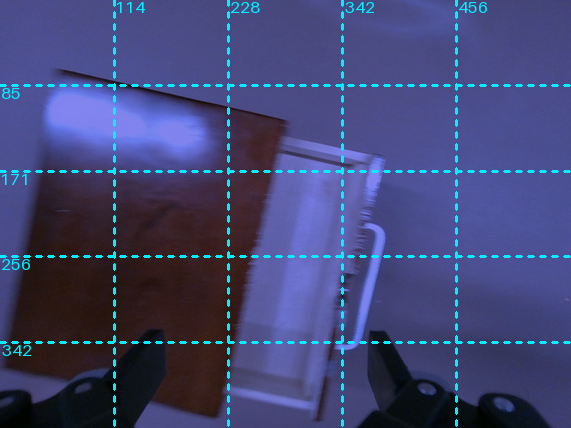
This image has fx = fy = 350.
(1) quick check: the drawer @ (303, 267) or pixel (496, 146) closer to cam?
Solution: drawer @ (303, 267)
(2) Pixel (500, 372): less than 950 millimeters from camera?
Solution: yes
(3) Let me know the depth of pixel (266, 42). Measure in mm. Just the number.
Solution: 572
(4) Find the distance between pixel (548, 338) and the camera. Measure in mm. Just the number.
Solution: 585
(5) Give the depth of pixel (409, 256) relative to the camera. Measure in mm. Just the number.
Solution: 585
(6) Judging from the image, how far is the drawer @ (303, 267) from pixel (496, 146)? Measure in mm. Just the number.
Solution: 390
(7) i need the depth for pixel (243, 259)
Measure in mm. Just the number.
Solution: 376
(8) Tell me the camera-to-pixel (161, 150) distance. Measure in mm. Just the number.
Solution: 374
